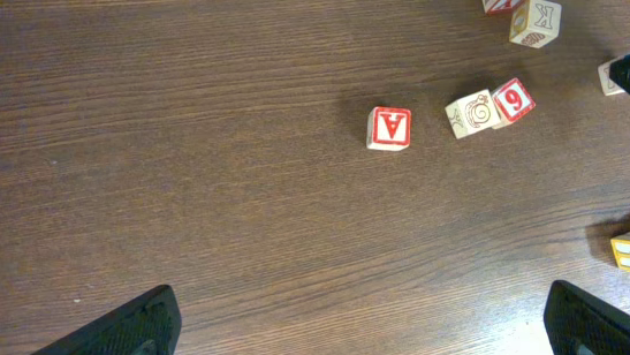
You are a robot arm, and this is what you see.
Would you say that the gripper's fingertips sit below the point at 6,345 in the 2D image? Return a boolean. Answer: False
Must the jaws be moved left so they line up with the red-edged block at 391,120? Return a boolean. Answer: False
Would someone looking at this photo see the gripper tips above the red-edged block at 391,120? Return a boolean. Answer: False
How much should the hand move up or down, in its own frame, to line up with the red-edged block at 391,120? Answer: Down by 2.2 centimetres
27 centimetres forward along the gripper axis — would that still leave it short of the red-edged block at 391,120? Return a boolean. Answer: False
